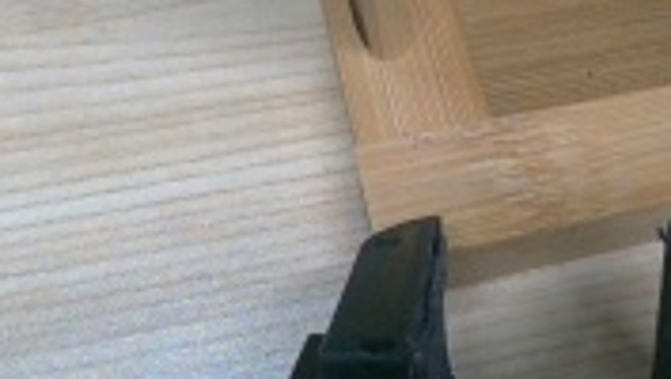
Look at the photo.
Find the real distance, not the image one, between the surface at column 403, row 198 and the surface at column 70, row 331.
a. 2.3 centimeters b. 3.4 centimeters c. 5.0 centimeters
c.
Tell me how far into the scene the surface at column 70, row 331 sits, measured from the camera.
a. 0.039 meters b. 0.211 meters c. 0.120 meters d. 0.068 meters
c.
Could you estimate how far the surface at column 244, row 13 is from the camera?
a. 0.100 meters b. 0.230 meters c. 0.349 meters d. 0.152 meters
d.
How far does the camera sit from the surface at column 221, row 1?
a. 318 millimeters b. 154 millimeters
b.
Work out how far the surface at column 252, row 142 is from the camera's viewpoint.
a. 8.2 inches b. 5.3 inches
b.
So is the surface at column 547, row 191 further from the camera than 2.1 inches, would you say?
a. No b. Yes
b.
